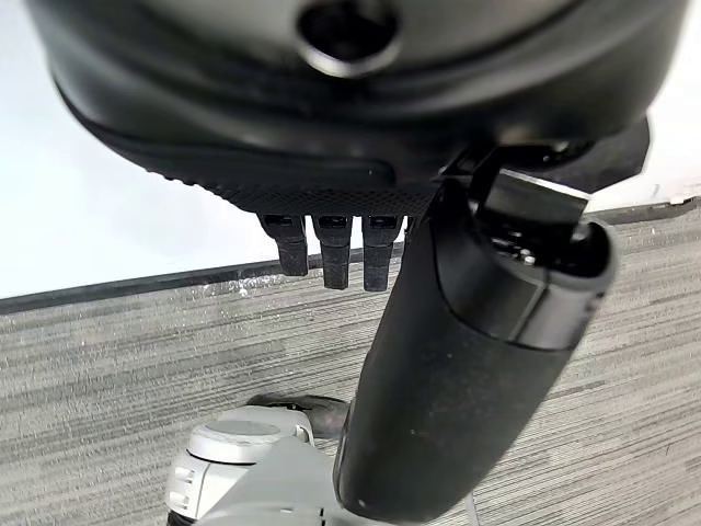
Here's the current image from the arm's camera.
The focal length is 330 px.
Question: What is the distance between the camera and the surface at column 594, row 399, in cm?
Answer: I'd estimate 66 cm.

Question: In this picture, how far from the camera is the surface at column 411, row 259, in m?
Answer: The camera is 0.06 m from the surface at column 411, row 259.

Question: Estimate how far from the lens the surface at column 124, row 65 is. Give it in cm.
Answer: The camera is 4 cm from the surface at column 124, row 65.

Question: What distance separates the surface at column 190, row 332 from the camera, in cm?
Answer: 55 cm, roughly.

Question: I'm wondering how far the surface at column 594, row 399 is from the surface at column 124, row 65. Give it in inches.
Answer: Roughly 33 in.

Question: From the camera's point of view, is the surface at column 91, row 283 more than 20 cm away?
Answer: yep

